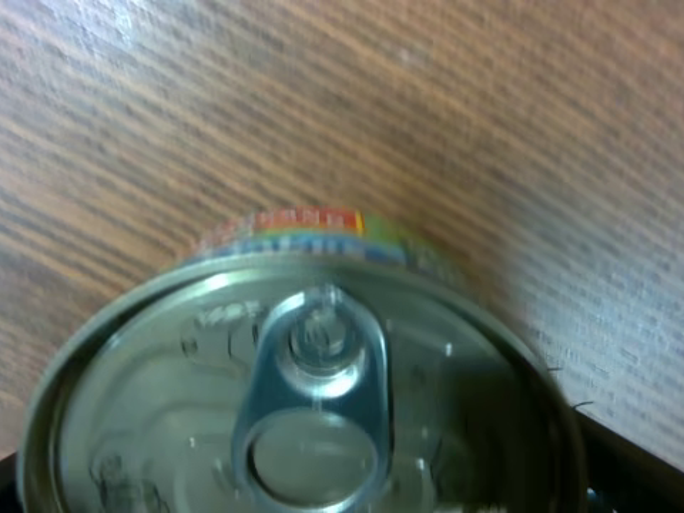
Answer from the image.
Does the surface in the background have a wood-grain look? Yes, it does.
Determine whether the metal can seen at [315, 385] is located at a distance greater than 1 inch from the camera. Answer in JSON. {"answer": true}
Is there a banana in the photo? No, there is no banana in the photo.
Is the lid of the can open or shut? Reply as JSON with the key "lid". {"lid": "shut"}
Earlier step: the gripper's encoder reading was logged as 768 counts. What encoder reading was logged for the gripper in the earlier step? The logged encoder reading was 768 counts.
